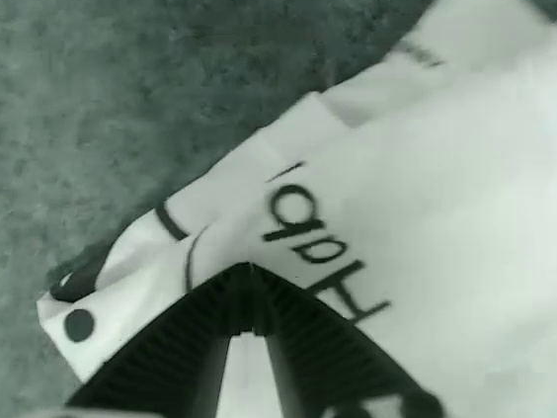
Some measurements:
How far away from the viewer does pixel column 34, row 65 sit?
That's 13.9 centimeters.

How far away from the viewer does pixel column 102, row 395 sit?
That's 8.2 centimeters.

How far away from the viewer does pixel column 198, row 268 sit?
That's 12.5 centimeters.

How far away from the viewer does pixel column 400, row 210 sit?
That's 11.6 centimeters.

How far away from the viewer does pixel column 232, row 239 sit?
That's 12.2 centimeters.

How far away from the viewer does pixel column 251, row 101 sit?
That's 13.7 centimeters.

